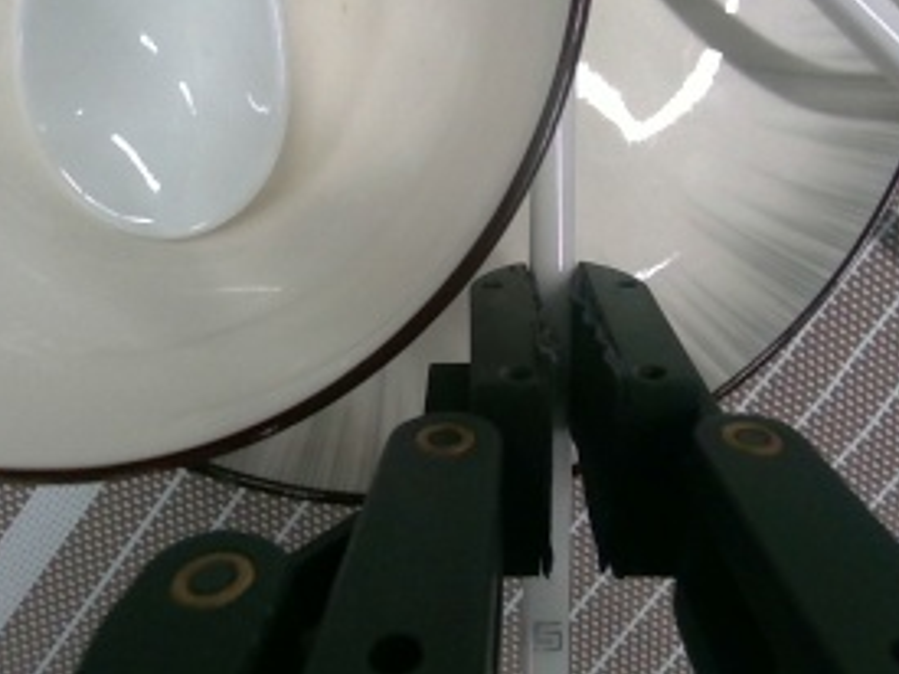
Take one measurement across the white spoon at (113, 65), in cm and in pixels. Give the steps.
Real span ~ 4.7 cm
Endpoints: (21, 65), (282, 65)
Apparent span = 282 - 21 = 261 px
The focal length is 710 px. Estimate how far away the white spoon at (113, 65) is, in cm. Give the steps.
Depth = focal length * real span / apparent span = 710 * 4.7 / 261 = 12.8 cm
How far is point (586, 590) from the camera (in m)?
0.160
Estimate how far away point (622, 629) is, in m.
0.162
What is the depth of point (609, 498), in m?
0.077
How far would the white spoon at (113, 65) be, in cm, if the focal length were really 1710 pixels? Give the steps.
Depth = focal length * real span / apparent span = 1710 * 4.7 / 261 = 30.8 cm
